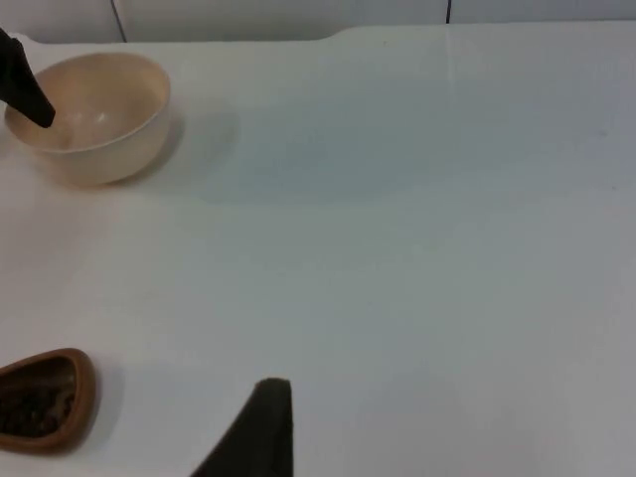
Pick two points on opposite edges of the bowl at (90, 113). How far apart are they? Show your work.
Actual size ~ 13.8 cm
Edge pixels: (50, 66), (151, 161)
Size in pixels = sqrt((151 - 50)**2 + (161 - 66)**2) = 139 px
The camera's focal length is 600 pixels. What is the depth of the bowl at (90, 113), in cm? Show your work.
Distance = focal length * actual size / size in pixels = 600 * 13.8 / 139 = 59.6 cm
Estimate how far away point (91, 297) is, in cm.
49.4
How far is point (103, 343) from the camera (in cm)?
46.5
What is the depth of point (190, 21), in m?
0.749
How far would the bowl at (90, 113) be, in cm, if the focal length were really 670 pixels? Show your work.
Distance = focal length * actual size / size in pixels = 670 * 13.8 / 139 = 66.5 cm
